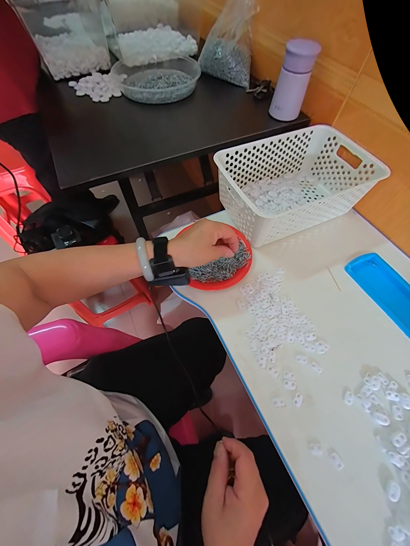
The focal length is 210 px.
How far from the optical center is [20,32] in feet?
1.74

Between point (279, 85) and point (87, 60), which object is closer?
point (279, 85)

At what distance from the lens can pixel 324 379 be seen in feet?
1.11

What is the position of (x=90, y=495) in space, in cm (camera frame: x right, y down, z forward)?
(-10.8, 21.0, 19.9)

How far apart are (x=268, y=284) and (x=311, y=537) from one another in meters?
1.00

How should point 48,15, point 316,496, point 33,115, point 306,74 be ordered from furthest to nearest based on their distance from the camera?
point 48,15 → point 33,115 → point 306,74 → point 316,496

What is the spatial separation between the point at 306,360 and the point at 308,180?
1.498ft

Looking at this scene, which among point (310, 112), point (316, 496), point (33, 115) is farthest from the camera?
point (33, 115)

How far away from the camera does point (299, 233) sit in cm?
47.6

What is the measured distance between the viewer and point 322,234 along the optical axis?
475 mm

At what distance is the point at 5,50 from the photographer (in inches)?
22.19

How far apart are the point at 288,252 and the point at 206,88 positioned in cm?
50.6

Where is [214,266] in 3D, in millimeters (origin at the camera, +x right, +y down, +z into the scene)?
(20, -14, 433)

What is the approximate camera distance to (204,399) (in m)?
0.87

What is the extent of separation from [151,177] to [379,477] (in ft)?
2.51

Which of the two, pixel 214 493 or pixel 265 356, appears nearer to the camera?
pixel 214 493

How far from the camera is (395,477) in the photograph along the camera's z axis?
0.28 meters

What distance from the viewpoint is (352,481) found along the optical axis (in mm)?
284

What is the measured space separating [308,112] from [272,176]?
0.568 feet

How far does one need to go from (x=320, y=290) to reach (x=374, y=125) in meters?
0.36

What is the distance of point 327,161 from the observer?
1.696 ft

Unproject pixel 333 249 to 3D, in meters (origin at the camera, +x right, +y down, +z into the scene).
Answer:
(0.279, -0.051, 0.457)

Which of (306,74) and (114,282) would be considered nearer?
(114,282)
